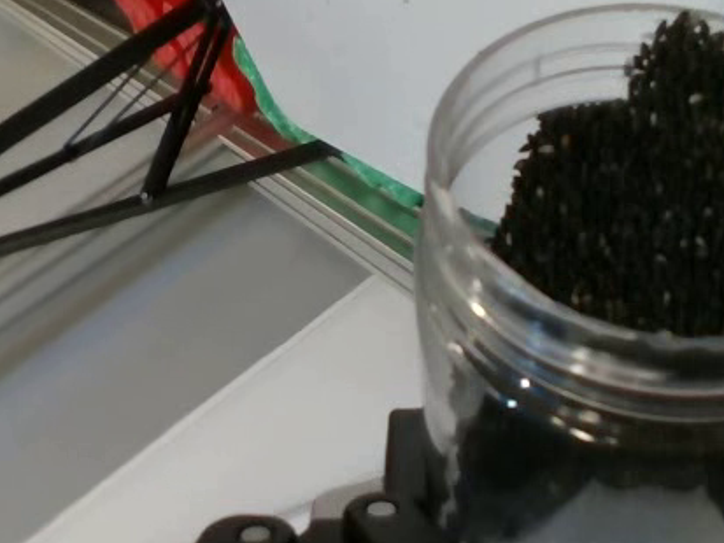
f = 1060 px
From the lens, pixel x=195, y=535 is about 811 millimeters away.
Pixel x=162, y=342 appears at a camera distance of 998 millimeters.
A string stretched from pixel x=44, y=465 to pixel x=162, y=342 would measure 151 millimeters.
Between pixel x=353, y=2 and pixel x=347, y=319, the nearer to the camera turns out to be pixel x=353, y=2.
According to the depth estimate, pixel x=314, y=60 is 698 millimeters from the camera.
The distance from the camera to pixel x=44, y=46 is 1622 millimeters.
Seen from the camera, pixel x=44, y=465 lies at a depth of 924 millimeters.
